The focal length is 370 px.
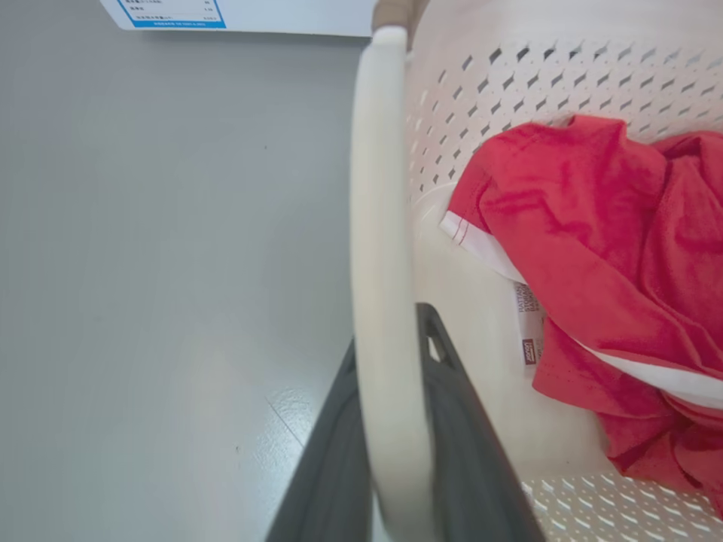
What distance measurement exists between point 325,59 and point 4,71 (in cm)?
27.9

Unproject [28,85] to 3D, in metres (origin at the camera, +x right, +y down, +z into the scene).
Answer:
(-0.283, -0.158, 0.343)

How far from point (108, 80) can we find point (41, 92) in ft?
0.189

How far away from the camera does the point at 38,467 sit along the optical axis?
0.287 meters

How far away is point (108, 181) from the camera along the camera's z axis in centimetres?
32.9

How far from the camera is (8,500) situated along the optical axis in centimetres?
28.5

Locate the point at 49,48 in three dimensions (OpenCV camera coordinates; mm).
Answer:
(-271, -194, 349)

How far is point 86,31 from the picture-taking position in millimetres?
351

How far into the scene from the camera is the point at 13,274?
0.315m

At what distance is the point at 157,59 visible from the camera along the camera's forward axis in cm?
33.9

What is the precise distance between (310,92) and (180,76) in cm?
11.4

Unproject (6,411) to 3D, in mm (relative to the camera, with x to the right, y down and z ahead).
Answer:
(-267, 106, 296)

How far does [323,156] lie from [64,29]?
260 millimetres

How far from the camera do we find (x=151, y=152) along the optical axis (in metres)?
0.333

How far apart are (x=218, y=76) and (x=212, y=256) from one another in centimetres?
15.3

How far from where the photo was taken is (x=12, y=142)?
33.5 cm

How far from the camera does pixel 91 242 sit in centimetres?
32.0

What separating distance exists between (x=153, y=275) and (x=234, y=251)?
66 mm
